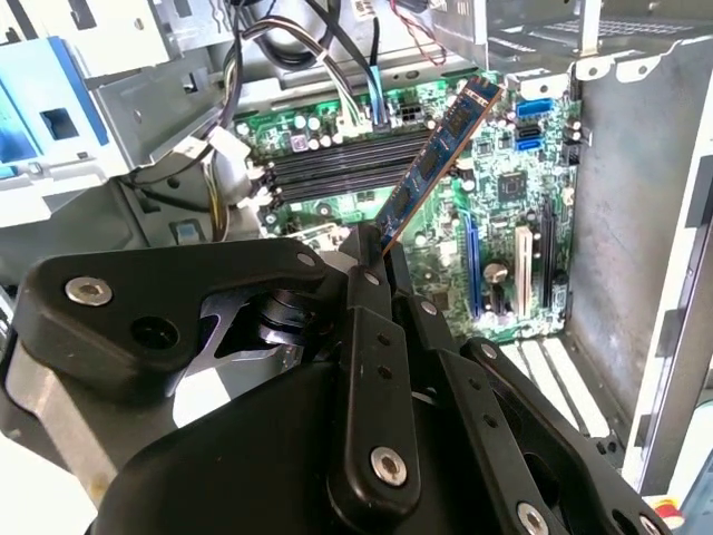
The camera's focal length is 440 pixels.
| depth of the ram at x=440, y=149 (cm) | 14.1 |
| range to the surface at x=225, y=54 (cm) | 29.2 |
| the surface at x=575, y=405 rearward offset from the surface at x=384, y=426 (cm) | 27.7 |
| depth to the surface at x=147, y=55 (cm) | 16.1 |
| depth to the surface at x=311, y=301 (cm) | 11.0 |
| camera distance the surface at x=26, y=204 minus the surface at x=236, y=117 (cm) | -12.6 |
